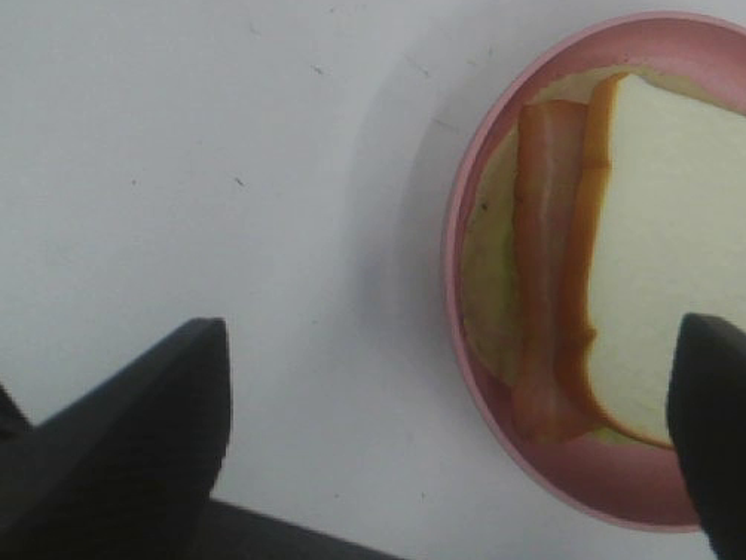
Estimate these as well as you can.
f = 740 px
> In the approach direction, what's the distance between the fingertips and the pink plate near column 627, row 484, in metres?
0.141
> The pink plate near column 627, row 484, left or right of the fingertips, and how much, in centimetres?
right by 7.6
